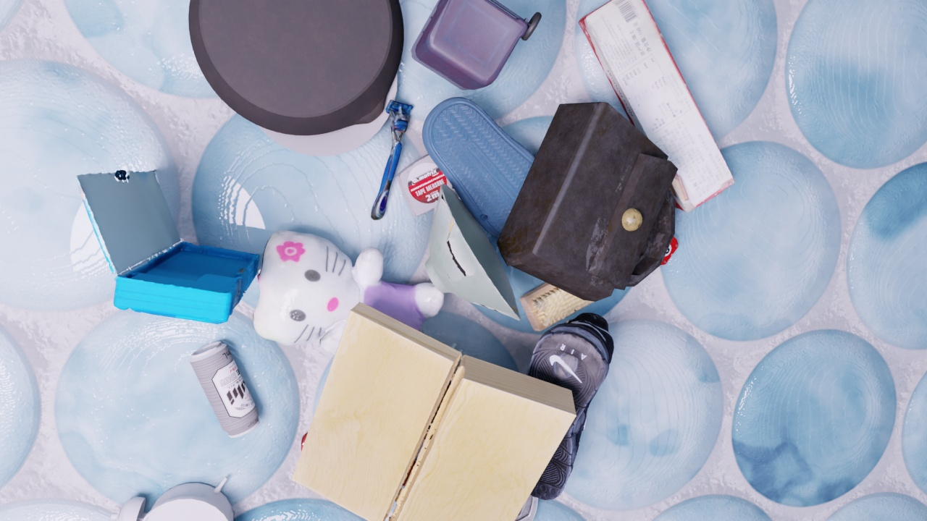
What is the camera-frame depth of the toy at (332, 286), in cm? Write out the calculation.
Opposite edges: (260, 271), (440, 310)
Real size across the line of sight ≈ 21.1 cm
Apparent size = √((440 − 260)² + (310 − 271)²) = 184 px
Focal length ≈ 660 px
Depth = focal length × real size / apparent size = 660 × 21.1 / 184 = 75.7 cm
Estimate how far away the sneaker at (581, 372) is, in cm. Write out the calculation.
Opposite edges: (599, 314), (532, 496)
Real size across the line of sight ≈ 23.8 cm
Apparent size = √((599 − 532)² + (496 − 314)²) = 194 px
Depth = focal length × real size / apparent size = 660 × 23.8 / 194 = 81.0 cm
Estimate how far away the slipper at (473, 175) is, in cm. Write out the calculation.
Opposite edges: (429, 113), (516, 200)
Real size across the line of sight ≈ 14.4 cm
Apparent size = √((516 − 429)² + (200 − 113)²) = 123 px
Depth = focal length × real size / apparent size = 660 × 14.4 / 123 = 77.3 cm
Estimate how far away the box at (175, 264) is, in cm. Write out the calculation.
Opposite edges: (77, 176), (237, 304)
Real size across the line of sight ≈ 19.7 cm
Apparent size = √((237 − 77)² + (304 − 176)²) = 205 px
Depth = focal length × real size / apparent size = 660 × 19.7 / 205 = 63.4 cm
